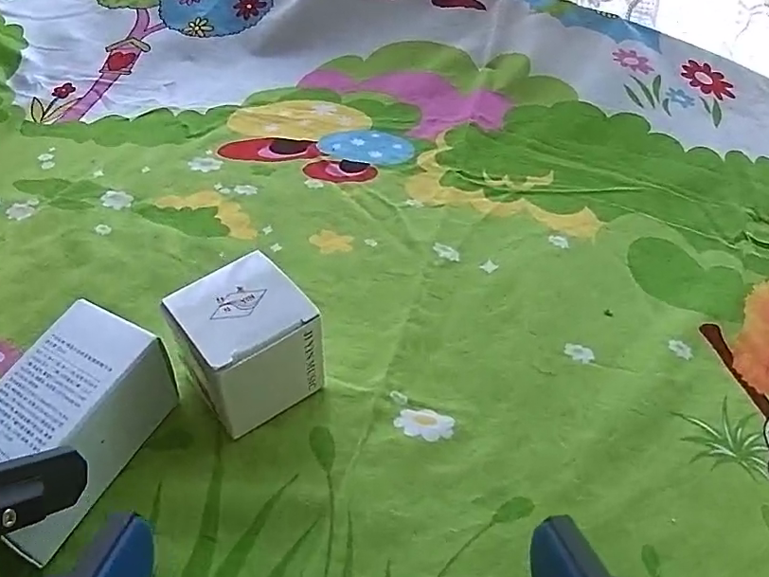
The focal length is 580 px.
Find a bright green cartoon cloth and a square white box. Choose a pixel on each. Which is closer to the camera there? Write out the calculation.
Bright green cartoon cloth: pixel (616, 281), depth ≈ 25.3 cm
Square white box: pixel (247, 329), depth ≈ 18.1 cm
Comparison: 18.1 < 25.3
Closer: square white box
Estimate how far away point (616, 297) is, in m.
0.247
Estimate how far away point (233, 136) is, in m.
0.334
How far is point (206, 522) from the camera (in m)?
0.184
